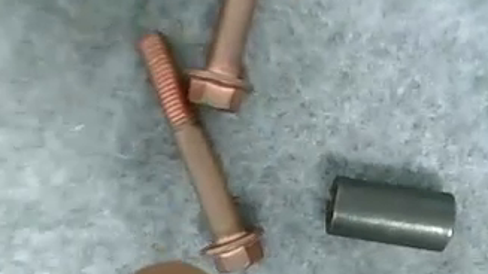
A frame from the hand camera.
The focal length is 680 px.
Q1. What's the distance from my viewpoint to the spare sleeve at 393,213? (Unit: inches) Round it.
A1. approximately 7 inches

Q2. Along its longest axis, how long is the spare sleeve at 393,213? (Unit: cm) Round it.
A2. approximately 3 centimeters

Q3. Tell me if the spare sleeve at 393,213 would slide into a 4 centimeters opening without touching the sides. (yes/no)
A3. yes

